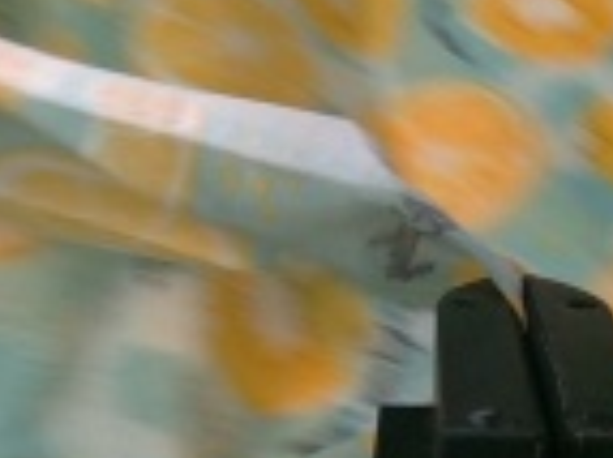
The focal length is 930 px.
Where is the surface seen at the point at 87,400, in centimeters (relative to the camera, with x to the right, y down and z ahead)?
(-4.5, 3.6, 19.9)

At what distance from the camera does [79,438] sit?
0.195 m

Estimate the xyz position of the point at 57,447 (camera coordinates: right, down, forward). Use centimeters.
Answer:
(-5.0, 4.5, 19.4)

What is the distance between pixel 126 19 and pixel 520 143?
105 mm

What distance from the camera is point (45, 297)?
0.210 meters

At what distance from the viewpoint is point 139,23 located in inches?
9.63

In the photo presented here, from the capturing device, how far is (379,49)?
0.262 metres

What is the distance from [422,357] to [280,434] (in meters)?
0.035

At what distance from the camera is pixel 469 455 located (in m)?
0.075

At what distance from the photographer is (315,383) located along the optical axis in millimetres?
205

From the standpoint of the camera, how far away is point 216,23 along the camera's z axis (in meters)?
0.248

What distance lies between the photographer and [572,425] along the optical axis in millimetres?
74

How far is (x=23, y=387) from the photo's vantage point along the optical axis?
0.661 ft

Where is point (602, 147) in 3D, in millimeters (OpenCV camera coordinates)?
(75, -21, 231)

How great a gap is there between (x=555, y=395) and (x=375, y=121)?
0.562 feet

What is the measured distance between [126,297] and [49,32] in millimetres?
76

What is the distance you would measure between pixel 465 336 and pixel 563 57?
0.578 ft
